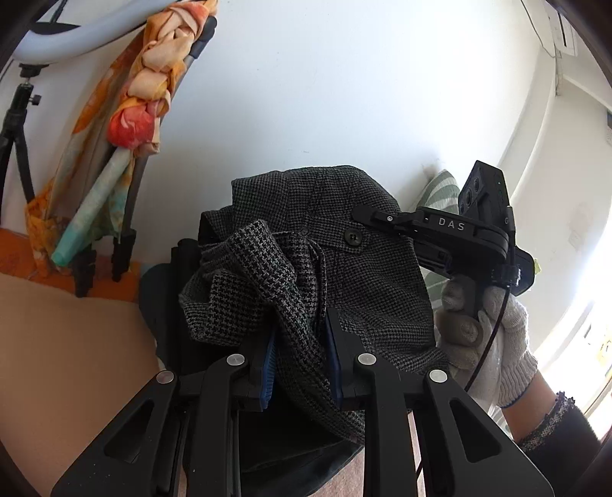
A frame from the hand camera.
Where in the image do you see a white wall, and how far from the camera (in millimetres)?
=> (325,83), 253 mm
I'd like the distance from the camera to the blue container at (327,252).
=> No blue container in view.
